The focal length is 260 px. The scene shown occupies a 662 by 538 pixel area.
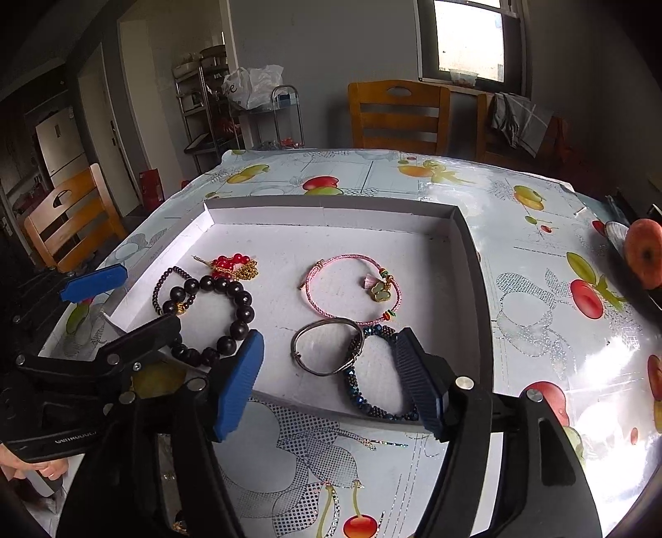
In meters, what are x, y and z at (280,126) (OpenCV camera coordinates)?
(-0.233, -0.725, 1.109)

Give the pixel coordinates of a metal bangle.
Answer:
[327, 348]

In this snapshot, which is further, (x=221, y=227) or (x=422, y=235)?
(x=221, y=227)

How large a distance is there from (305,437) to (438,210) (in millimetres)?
215

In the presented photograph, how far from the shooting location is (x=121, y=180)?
220.9 cm

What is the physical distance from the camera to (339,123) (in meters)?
1.089

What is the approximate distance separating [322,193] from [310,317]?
0.204 m

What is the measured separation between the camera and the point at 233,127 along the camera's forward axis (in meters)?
2.114

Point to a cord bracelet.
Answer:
[352, 290]

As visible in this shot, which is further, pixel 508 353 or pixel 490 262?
pixel 490 262

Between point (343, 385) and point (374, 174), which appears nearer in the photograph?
point (343, 385)

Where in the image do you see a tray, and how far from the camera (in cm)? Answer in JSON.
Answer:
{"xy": [476, 265], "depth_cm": 15.8}

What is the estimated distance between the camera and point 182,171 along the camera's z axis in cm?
202.7

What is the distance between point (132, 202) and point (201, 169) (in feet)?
3.923

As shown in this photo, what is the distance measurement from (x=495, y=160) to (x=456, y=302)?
3.223 ft

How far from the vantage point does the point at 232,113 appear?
3.317 ft

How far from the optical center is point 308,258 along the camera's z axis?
234 millimetres

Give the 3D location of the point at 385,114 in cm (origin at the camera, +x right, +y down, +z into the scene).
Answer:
(23.5, -63.7, 87.1)

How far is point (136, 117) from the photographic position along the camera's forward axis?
4.402 ft

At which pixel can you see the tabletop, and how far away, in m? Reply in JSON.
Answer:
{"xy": [538, 331], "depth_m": 0.148}

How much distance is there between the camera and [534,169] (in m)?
0.724

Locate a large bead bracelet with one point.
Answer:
(232, 306)
